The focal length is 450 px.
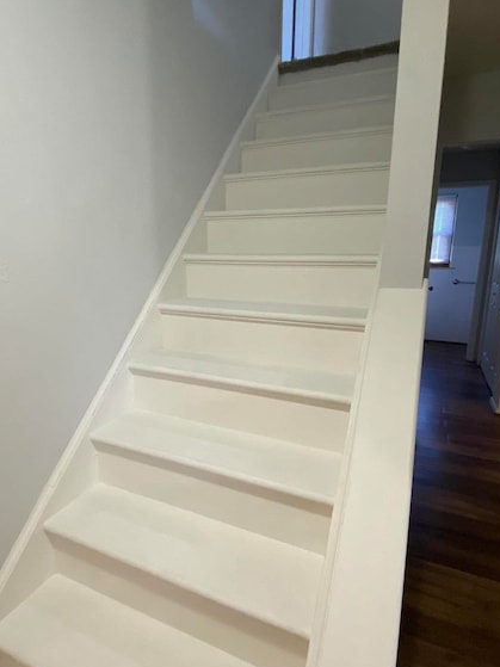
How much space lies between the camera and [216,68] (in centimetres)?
226

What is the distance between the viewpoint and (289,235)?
2.05 m

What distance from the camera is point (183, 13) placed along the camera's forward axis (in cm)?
197

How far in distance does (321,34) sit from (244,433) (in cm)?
379

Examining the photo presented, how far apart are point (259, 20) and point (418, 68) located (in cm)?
186

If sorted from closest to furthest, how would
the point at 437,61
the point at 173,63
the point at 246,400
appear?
1. the point at 437,61
2. the point at 246,400
3. the point at 173,63

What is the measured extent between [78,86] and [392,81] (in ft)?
5.72

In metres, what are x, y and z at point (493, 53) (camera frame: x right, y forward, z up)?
(1.18, 2.31, 1.37)

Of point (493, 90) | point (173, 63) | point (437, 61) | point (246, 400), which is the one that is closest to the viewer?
point (437, 61)

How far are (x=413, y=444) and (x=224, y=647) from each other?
74 cm

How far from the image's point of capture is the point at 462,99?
2639 millimetres

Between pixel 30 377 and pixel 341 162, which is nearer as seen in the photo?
pixel 30 377

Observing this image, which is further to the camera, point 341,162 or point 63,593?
point 341,162

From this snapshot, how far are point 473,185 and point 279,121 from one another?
127 inches

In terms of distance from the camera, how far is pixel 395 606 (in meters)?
0.94

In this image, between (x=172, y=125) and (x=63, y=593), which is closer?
(x=63, y=593)

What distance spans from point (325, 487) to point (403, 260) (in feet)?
2.37

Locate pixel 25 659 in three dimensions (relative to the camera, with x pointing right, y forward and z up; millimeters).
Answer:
(-609, 1154, -880)

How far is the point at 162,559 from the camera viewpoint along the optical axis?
1.26 meters

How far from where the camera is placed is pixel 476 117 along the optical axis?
103 inches

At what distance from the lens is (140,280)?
1806mm

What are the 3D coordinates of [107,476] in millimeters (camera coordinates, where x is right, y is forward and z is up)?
(-519, 1575, -518)

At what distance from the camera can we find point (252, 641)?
1.15 m
